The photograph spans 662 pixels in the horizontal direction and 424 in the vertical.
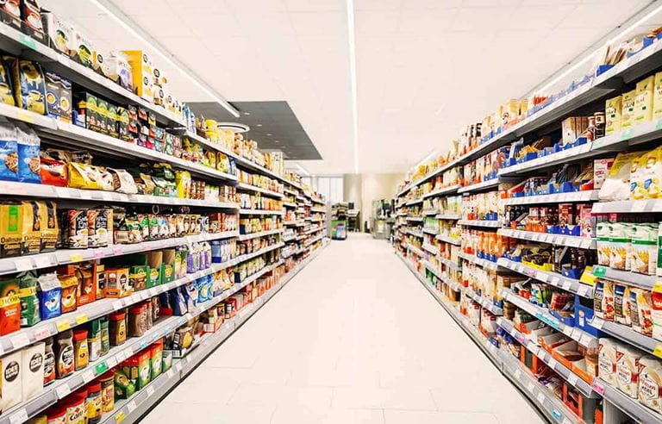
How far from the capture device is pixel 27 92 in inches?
65.0

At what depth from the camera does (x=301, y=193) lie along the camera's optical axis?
1084 cm

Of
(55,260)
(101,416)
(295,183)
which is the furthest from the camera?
(295,183)

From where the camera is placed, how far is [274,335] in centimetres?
402

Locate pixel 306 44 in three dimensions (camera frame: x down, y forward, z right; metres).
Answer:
(-2.58, 5.64, -0.38)

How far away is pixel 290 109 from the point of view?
9117mm

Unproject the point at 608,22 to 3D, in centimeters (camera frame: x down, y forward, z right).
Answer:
(-259, 500, 380)

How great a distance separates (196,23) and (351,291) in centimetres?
477

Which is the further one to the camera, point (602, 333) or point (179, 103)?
point (179, 103)

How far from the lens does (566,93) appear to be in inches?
90.6

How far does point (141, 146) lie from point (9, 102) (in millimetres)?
950

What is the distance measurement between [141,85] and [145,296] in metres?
1.44

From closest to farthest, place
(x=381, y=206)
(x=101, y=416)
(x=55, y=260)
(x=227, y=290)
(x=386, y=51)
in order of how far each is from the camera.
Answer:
(x=55, y=260) → (x=101, y=416) → (x=227, y=290) → (x=386, y=51) → (x=381, y=206)

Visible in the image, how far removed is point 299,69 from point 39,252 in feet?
18.7

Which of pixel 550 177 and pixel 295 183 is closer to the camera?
pixel 550 177

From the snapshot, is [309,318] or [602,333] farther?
[309,318]

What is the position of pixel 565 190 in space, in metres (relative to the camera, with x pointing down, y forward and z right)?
(-0.13, 2.32, 1.49)

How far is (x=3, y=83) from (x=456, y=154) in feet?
15.2

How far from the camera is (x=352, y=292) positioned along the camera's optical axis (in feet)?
20.8

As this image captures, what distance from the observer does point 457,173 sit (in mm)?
4945

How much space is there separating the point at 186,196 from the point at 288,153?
43.2 feet

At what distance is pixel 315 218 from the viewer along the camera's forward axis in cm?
1428

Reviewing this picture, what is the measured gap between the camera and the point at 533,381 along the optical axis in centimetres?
253
